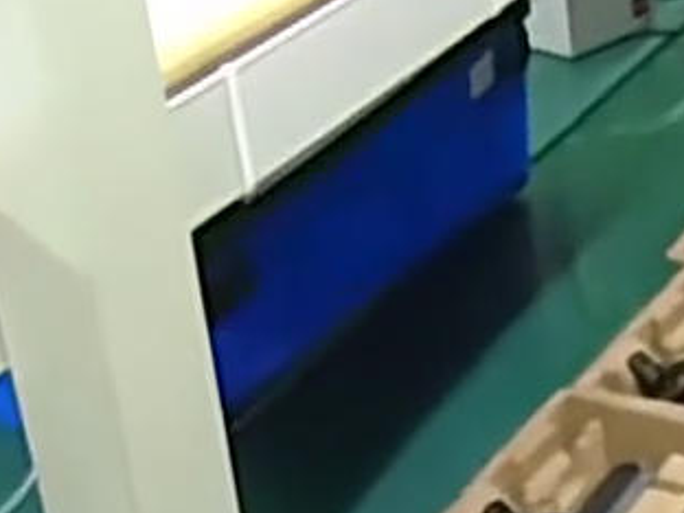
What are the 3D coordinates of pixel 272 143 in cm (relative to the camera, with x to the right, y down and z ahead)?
(-5.7, -9.3, 136.2)

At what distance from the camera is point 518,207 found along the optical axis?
5.517ft

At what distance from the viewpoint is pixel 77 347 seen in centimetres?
40.8

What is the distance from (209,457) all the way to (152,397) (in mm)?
36

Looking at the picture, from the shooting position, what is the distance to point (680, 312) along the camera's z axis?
1.324 meters

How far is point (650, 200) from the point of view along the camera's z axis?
2169 millimetres

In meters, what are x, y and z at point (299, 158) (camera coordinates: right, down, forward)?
(-0.036, -0.082, 1.394)

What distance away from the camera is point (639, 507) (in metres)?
1.076

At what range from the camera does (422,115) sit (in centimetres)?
152.8

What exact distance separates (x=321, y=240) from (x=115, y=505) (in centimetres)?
102.9

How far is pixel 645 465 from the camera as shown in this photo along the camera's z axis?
117.2 centimetres

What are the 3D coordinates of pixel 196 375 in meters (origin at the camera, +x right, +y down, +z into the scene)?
(-0.038, 0.032, 0.434)

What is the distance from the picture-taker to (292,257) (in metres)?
1.432

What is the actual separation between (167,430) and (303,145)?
970 mm

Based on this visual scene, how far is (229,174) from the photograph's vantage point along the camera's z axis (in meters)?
0.493

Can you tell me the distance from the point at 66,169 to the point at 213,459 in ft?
0.336

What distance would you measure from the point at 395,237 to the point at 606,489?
43.3 cm

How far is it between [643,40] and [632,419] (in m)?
1.007
